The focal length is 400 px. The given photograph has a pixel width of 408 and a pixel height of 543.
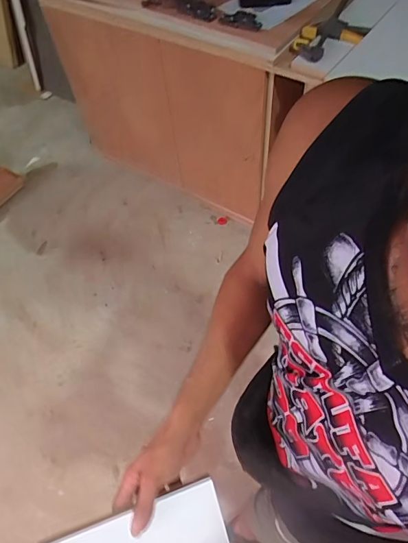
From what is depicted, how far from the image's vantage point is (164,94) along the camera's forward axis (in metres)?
1.55

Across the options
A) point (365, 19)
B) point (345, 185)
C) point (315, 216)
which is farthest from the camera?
point (365, 19)

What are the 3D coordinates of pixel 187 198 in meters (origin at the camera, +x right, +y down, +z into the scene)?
(-0.080, -0.361, 1.976)

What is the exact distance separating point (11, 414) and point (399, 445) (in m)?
1.55

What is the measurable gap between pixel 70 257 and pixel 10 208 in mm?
456

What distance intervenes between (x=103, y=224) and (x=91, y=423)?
2.951 feet

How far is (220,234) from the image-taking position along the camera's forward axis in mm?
1866

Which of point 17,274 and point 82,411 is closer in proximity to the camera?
point 82,411

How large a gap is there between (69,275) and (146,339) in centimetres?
50.4

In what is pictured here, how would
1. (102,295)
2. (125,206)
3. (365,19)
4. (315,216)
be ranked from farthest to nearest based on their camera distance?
(125,206) → (102,295) → (365,19) → (315,216)

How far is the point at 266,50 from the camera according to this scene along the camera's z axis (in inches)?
45.75

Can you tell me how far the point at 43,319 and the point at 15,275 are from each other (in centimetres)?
29.0

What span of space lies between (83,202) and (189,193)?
530 mm

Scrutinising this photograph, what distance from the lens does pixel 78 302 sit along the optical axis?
5.632 ft

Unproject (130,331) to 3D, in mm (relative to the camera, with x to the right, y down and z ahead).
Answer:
(-299, 243, 1622)

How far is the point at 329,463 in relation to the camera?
0.38m

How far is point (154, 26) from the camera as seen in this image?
1299 mm

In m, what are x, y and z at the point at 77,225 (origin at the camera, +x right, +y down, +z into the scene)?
(-0.602, -0.218, 1.912)

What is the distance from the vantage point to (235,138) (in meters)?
1.36

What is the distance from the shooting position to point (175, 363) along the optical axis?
1.55m

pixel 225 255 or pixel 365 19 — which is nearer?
pixel 365 19

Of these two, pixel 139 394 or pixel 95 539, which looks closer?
pixel 95 539

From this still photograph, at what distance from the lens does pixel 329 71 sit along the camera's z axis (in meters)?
1.07
